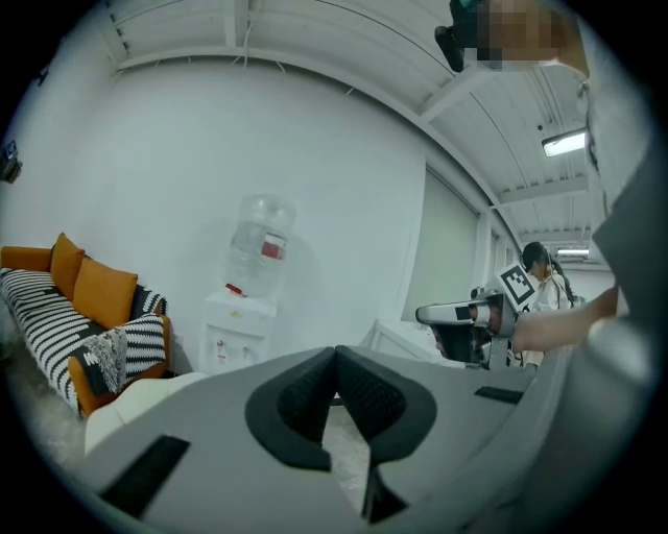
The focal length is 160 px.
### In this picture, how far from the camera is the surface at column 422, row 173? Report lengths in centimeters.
It's 126.2 cm away.

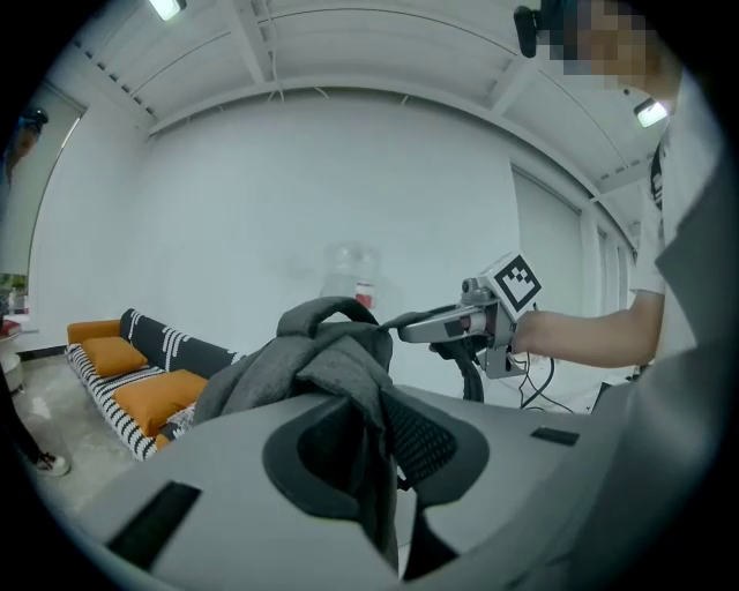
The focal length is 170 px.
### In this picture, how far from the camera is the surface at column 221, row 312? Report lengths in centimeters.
It's 90.1 cm away.

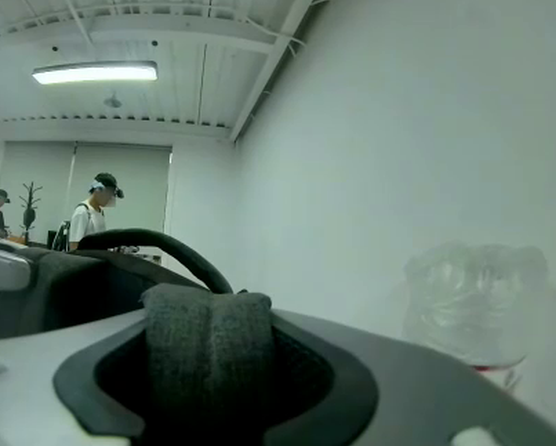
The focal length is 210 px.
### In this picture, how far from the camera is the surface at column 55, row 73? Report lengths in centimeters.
It's 76.6 cm away.

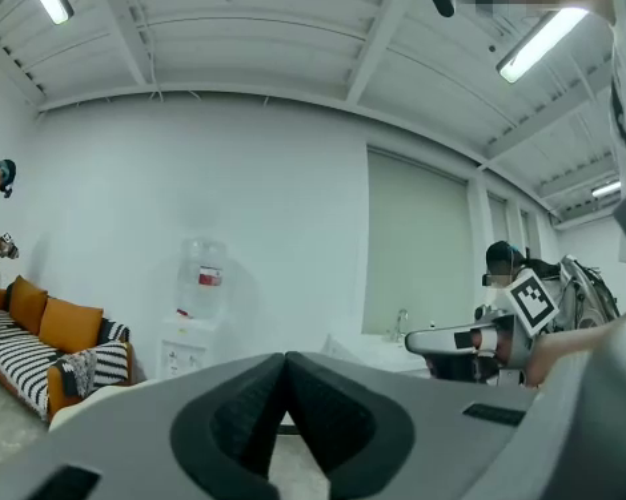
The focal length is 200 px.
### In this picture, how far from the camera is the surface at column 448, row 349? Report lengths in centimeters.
It's 19.2 cm away.

